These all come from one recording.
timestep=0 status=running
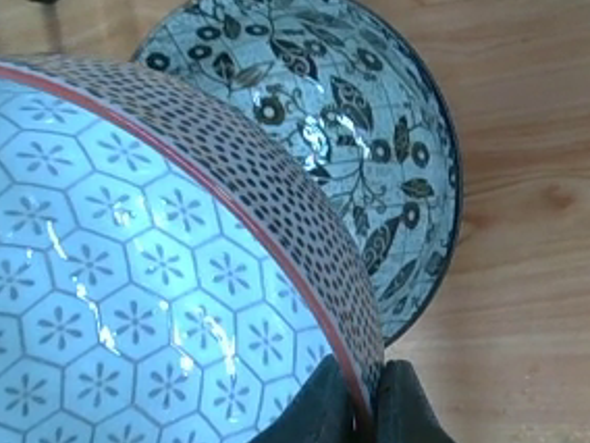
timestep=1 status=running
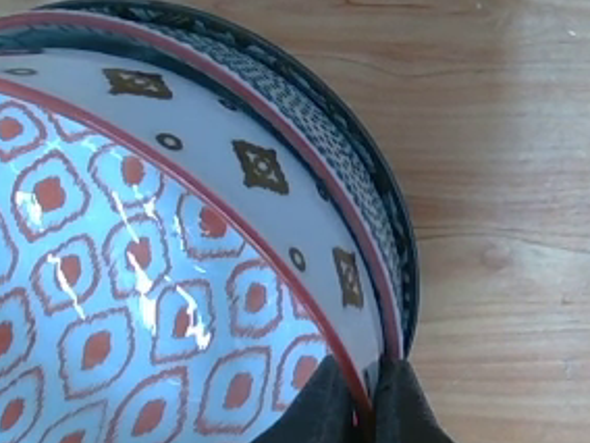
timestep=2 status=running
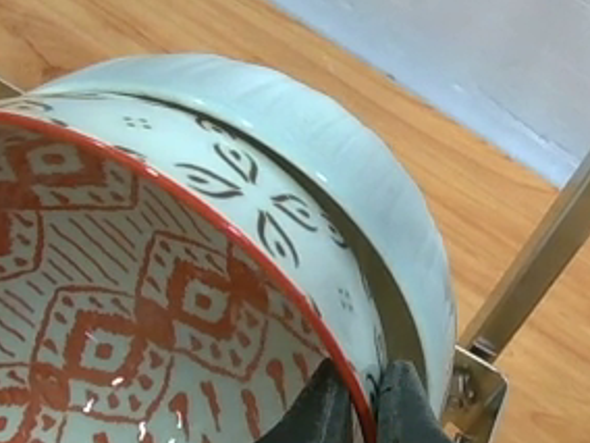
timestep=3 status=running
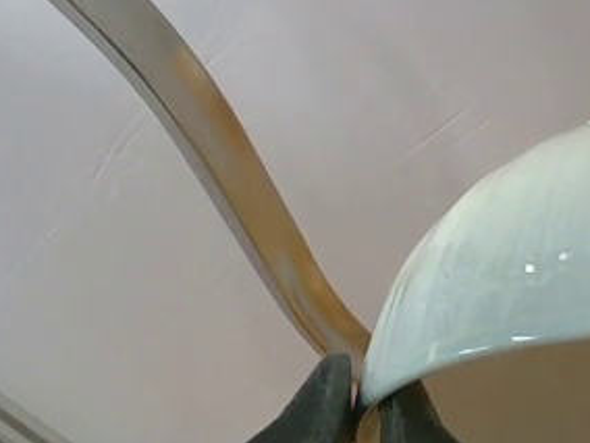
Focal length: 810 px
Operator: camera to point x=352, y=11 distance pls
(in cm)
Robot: Its depth is about 36.4 cm.
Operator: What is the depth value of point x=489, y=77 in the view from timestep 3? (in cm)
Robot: Around 35.7 cm.
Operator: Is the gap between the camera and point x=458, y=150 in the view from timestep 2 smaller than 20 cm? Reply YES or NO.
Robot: NO
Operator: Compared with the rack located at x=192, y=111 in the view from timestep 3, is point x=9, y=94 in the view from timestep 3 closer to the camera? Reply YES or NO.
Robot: NO
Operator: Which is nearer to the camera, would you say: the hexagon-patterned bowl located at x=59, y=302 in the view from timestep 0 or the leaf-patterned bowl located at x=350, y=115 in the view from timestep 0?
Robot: Should be the hexagon-patterned bowl.
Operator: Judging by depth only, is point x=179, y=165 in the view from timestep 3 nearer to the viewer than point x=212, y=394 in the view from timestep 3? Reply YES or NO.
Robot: YES
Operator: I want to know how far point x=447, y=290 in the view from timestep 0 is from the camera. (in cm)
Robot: Roughly 28.3 cm.
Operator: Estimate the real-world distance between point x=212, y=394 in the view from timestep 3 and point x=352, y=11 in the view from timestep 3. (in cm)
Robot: 34.0 cm
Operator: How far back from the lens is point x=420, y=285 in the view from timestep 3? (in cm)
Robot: Somewhere near 12.1 cm.
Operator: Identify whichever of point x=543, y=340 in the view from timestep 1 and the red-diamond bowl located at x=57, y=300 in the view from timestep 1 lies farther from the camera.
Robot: It would be point x=543, y=340 in the view from timestep 1.
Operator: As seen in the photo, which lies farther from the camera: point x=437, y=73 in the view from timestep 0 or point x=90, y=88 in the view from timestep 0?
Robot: That's point x=437, y=73 in the view from timestep 0.
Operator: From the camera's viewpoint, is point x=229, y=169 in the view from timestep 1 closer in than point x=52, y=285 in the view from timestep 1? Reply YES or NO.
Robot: YES
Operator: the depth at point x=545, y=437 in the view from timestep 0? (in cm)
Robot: I'd say 27.4 cm.
